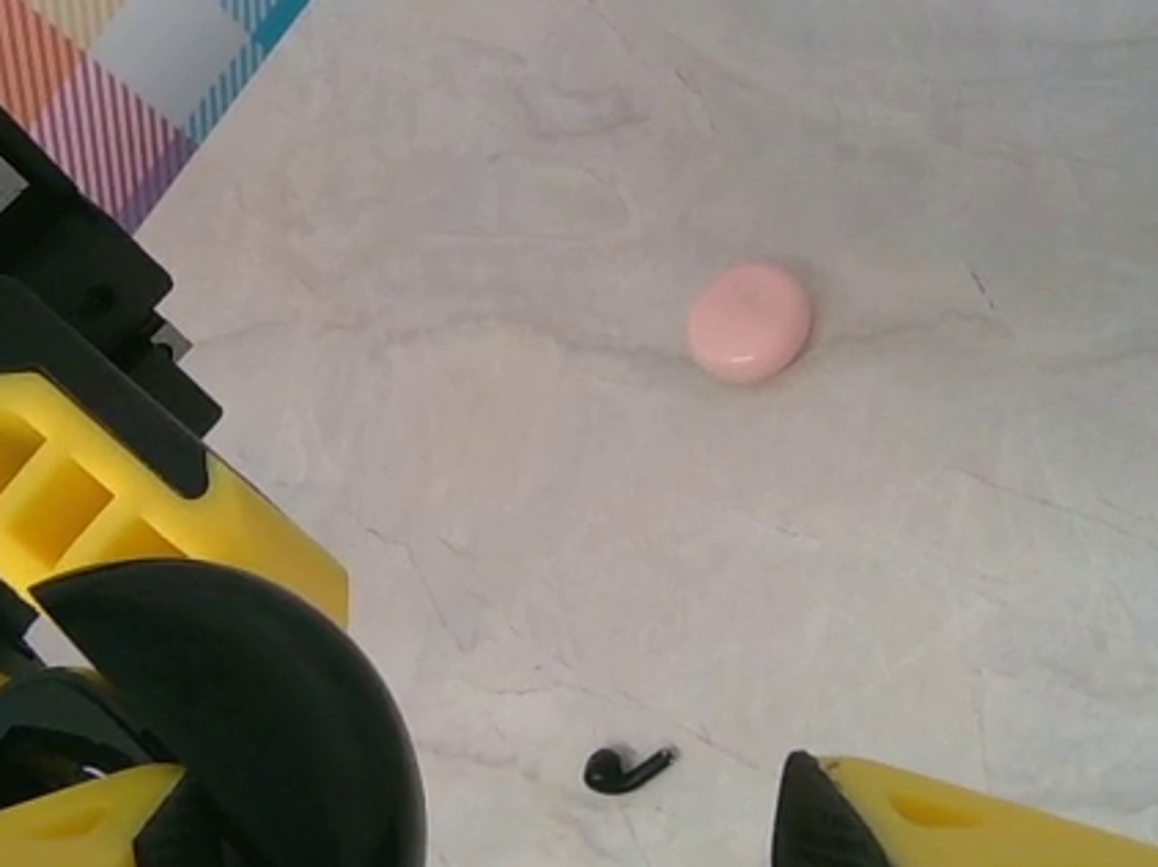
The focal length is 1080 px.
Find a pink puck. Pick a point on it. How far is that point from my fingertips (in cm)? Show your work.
Where the fingertips would meet: pixel (495, 816), depth ≈ 9.3 cm
Pink puck: pixel (750, 325), depth ≈ 41.8 cm
Ahead = object depth - fingertip depth = 41.8 - 9.3 = 32.5 cm
Right of the fingertips ≈ 10.4 cm
Down from the fingertips ≈ -6.8 cm
Total distance = √(ahead² + right² + down²) = √(32.5² + 10.4² + (-6.8)²) = 34.8 cm
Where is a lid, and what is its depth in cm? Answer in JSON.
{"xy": [259, 750], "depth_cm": 8.7}
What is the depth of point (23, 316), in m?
0.12
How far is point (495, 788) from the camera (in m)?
0.41
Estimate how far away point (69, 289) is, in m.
0.16
